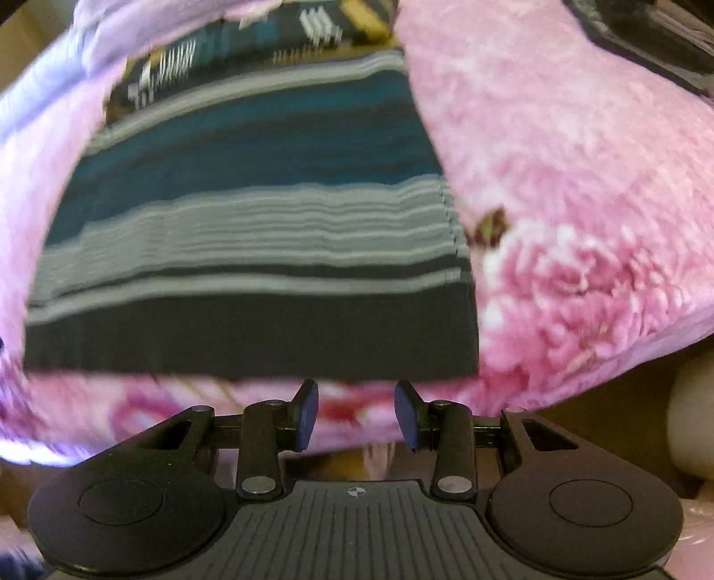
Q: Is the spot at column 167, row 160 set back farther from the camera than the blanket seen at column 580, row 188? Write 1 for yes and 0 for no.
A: 1
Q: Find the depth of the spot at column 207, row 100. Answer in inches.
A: ~10.9 inches
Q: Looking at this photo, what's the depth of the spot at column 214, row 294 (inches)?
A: ~8.1 inches
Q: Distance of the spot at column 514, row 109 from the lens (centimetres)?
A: ~24.7 centimetres
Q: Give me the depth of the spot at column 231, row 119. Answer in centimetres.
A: ~25.9 centimetres
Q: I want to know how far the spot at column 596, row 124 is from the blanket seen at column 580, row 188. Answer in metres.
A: ~0.122 metres
